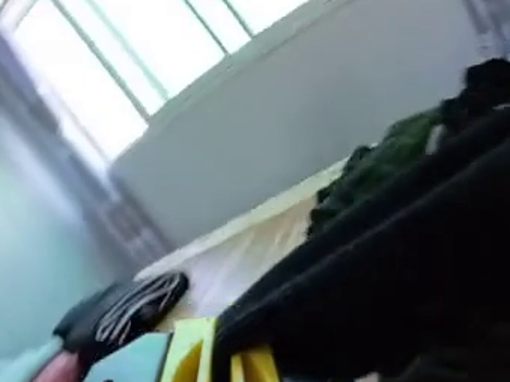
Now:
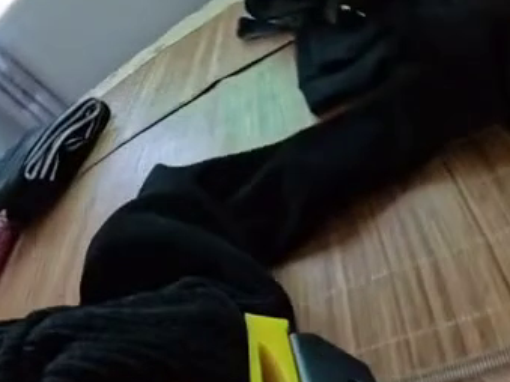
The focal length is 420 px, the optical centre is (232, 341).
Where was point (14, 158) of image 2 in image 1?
[96, 308]
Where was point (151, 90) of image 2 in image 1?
[229, 270]
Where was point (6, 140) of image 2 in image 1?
[104, 274]
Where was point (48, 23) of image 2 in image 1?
[164, 169]
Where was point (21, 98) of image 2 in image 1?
[129, 232]
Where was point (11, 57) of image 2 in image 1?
[126, 193]
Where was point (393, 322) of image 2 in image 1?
out of view
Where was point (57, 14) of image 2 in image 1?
[173, 162]
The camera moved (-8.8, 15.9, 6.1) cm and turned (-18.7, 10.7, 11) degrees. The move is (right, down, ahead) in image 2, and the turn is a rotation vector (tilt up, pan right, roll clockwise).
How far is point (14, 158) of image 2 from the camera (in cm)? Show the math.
Match in image 1: (96, 308)
Lens distortion: too large to triangulate
Depth: about 123.1 cm
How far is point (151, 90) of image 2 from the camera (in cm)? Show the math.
Match in image 1: (229, 270)
Lens distortion: too large to triangulate
Depth: about 120.5 cm
